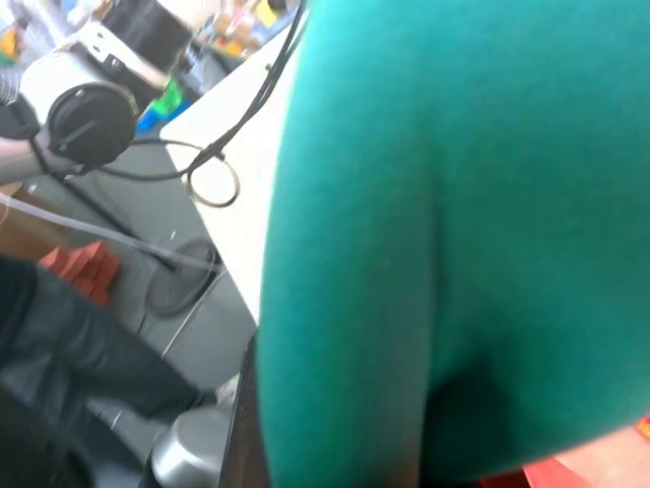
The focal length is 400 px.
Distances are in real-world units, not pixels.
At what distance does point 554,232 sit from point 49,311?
0.831 m

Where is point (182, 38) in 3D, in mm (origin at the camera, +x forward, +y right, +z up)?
(309, -107, 160)

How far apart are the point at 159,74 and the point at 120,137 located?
0.194 ft

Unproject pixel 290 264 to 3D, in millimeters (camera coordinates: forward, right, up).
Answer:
(49, -3, -3)

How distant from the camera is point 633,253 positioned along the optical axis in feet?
0.172

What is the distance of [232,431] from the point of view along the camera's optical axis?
0.064m

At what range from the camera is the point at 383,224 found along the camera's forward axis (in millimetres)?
49

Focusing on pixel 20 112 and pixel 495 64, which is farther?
pixel 20 112

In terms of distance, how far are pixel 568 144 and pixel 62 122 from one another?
336mm

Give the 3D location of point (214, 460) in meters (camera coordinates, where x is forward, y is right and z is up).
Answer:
(0.378, -0.100, -0.208)

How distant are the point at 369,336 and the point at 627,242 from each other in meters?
0.037

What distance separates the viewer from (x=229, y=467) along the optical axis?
0.195ft

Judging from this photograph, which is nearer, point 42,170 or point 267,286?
point 267,286

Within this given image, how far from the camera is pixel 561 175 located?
0.052 metres

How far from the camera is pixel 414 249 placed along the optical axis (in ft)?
0.167

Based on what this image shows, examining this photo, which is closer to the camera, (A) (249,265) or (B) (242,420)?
(B) (242,420)

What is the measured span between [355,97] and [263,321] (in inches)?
1.28

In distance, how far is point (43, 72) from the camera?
28.4 cm

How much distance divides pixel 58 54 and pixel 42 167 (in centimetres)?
8.5

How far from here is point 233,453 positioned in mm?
60

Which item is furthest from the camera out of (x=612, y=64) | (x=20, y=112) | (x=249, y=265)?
(x=249, y=265)

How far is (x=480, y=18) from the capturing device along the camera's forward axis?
50 mm

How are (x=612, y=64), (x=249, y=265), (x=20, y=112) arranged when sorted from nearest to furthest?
(x=612, y=64) < (x=20, y=112) < (x=249, y=265)
